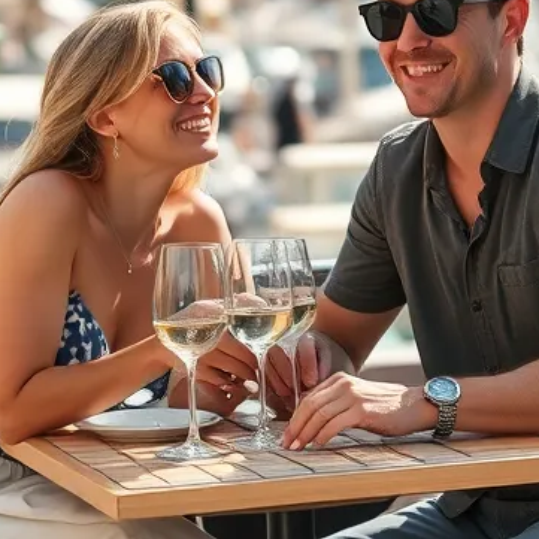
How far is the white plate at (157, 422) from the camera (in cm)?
341.8
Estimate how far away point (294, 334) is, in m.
3.307
